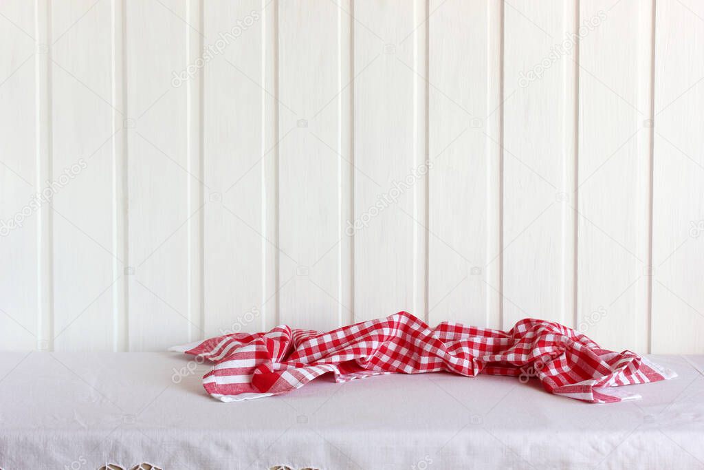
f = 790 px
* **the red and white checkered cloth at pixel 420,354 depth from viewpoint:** 901mm
